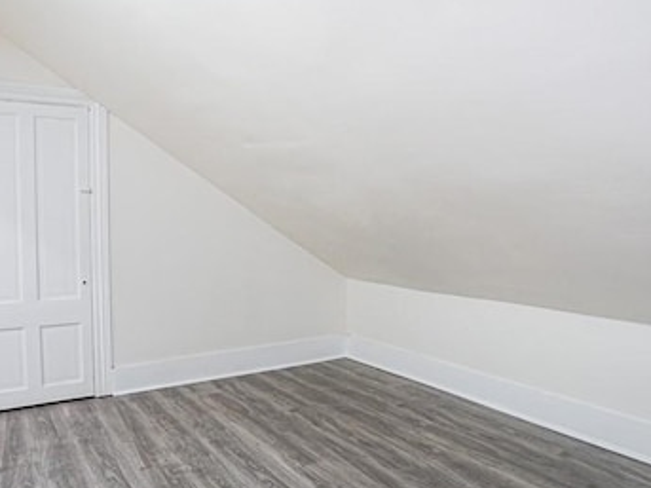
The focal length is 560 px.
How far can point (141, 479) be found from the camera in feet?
9.05

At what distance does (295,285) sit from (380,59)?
119 inches

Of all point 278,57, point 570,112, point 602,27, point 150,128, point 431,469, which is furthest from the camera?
point 150,128

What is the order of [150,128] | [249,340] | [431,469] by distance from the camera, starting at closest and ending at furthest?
[431,469]
[150,128]
[249,340]

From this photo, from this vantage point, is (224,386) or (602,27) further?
(224,386)

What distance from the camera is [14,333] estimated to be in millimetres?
3702

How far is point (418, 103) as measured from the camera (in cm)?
215

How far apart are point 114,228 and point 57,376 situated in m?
1.07

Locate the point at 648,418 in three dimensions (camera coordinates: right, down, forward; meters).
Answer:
(1.72, 0.93, 2.89)

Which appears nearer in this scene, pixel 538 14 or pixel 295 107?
pixel 538 14

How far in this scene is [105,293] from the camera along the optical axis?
3.95 metres

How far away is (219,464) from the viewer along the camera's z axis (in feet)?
9.58

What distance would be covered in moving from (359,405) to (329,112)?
2.14 metres

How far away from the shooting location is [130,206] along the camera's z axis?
4032mm

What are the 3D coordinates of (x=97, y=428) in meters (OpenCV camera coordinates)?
(-1.37, 1.11, 3.42)

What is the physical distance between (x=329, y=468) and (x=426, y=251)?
4.74 ft

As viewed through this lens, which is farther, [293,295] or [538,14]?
[293,295]

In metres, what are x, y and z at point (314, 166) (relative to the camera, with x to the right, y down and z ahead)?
(-0.06, -0.44, 3.17)

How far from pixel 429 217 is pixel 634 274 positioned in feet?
3.43

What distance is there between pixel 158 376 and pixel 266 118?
2278 mm

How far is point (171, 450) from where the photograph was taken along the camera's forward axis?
309cm

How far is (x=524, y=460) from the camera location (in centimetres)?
291

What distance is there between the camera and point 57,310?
3829 mm
